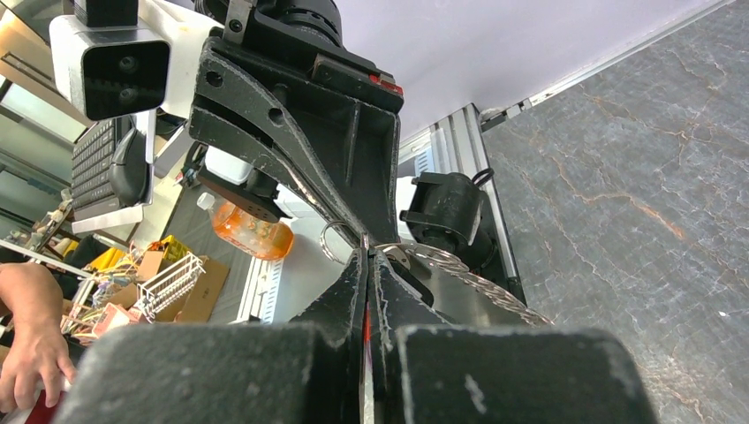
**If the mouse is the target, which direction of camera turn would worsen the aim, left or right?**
right

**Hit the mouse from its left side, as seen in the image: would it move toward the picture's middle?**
yes

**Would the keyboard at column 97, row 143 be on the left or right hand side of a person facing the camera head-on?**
right

